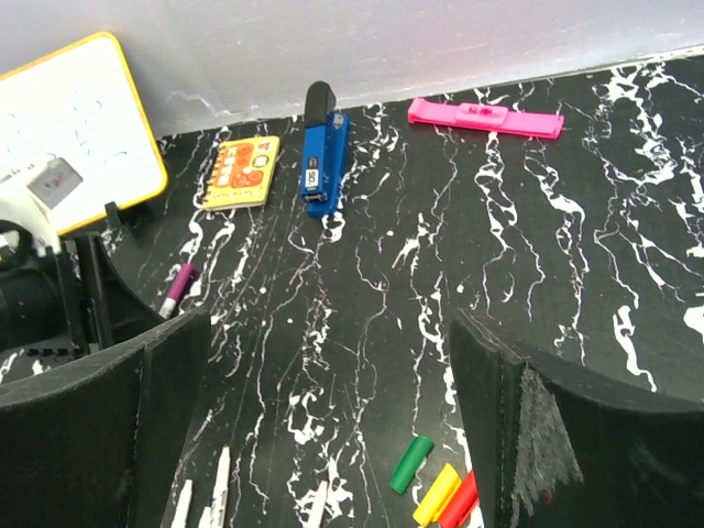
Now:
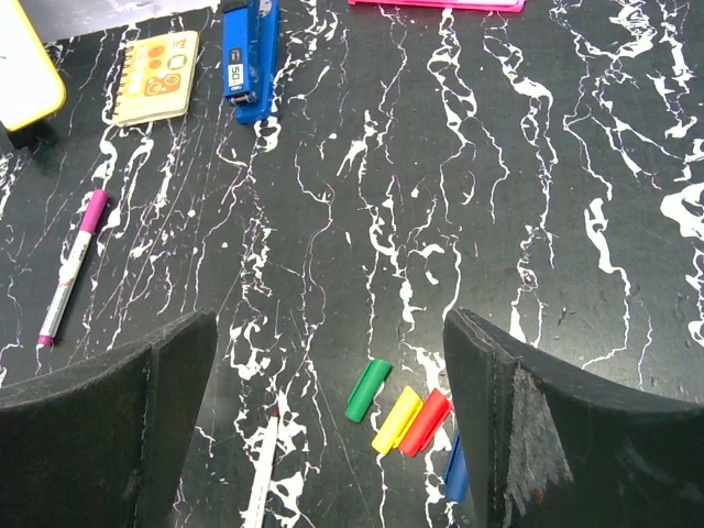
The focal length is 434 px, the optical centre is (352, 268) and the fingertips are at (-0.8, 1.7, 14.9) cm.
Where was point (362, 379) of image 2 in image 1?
[406, 453]
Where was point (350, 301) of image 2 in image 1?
[398, 381]
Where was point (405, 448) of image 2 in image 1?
[443, 522]
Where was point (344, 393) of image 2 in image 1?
[390, 465]
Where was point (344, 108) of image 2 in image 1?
[401, 209]
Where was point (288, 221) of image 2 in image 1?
[347, 304]
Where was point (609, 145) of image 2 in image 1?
[636, 259]
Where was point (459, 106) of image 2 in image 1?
[501, 215]
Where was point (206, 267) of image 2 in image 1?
[272, 339]
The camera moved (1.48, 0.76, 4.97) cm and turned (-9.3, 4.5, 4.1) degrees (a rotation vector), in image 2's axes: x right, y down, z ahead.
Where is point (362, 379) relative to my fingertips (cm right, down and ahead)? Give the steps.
Match in image 1: (406, 453)
Lens distortion: small
Corrected for the turn = (406, 453) rotated by (9.3, -4.5, -4.1) degrees = (380, 371)
Disparity in x = 380 − 362 = 18 px
Pixels from centre = 380 − 352 = 28 px
Depth = (focal length × move right − pixels from centre × move ahead) / disparity = (434 × 1.48 − 28 × 4.97) / 18 = (642.32 − 139.16) / 18 = 503.16 / 18 = 28.0 cm
Right of the camera = (x − centre x) × depth / focal length = (362 − 352) × 28.0 / 434 = 0.6 cm
Down from the camera = (y − centre y) × depth / focal length = (379 − 268) × 28.0 / 434 = 7.2 cm
From the fingertips = (right, down, depth) − fingertips = (0.6, 7.2, 28.0) − (-0.8, 1.7, 14.9) = (1.4, 5.5, 13.1) cm
Would the fingertips close on that exact spot? no
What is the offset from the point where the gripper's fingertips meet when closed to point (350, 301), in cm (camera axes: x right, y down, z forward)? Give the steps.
Match in image 1: (398, 381)
Lens distortion: small
Corrected for the turn = (398, 381) rotated by (9.3, -4.5, -4.1) degrees = (368, 306)
Disparity in x = 368 − 350 = 18 px
Pixels from centre = 368 − 352 = 16 px
Depth = (focal length × move right − pixels from centre × move ahead) / disparity = (434 × 1.48 − 16 × 4.97) / 18 = (642.32 − 79.52) / 18 = 562.8 / 18 = 31.3 cm
Right of the camera = (x − centre x) × depth / focal length = (350 − 352) × 31.3 / 434 = -0.1 cm
Down from the camera = (y − centre y) × depth / focal length = (301 − 268) × 31.3 / 434 = 2.4 cm
From the fingertips = (right, down, depth) − fingertips = (-0.1, 2.4, 31.3) − (-0.8, 1.7, 14.9) = (0.7, 0.7, 16.4) cm
Would the fingertips close on that exact spot? no
